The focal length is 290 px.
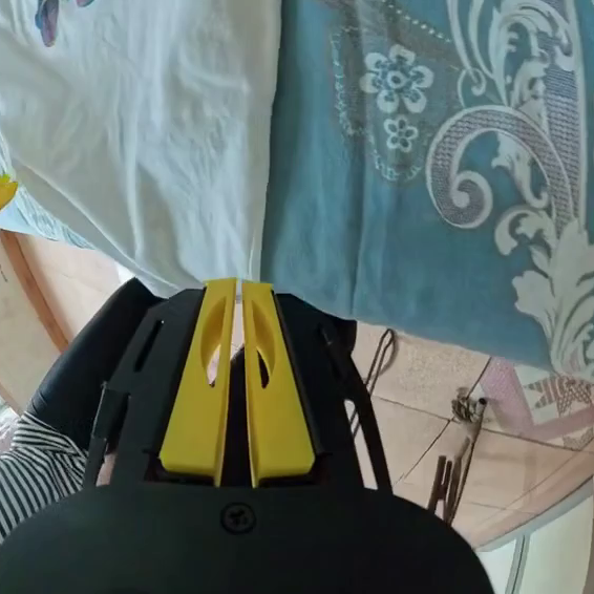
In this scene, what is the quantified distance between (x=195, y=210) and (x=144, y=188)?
0.060m

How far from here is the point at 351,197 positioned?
0.183 metres

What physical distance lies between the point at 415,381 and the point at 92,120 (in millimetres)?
1130

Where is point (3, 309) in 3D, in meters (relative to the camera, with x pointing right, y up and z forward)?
(-2.862, -0.136, 1.946)

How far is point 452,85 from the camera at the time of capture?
0.427ft

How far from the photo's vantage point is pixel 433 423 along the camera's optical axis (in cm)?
107.6

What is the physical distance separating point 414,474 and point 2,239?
374.2 centimetres

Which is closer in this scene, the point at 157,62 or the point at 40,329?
the point at 157,62

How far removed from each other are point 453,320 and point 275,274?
0.139 meters

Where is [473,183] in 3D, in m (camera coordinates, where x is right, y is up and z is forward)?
(0.107, 0.065, 0.153)

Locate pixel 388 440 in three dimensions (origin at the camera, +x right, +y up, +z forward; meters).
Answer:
(0.436, -0.640, 1.234)

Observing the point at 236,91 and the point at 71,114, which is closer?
the point at 236,91

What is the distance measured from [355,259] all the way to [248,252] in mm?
77

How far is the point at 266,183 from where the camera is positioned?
0.604 feet

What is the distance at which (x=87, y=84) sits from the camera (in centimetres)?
17.9

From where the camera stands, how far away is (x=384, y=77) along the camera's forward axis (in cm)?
14.2

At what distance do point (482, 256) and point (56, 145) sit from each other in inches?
17.02

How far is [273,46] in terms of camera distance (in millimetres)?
125

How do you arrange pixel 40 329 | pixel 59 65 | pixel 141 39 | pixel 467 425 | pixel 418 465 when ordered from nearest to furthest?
pixel 141 39 < pixel 59 65 < pixel 467 425 < pixel 418 465 < pixel 40 329

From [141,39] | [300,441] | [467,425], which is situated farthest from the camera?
[467,425]

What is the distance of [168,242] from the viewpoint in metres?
0.235

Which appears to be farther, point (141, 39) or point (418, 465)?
point (418, 465)

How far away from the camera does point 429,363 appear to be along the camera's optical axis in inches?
37.58
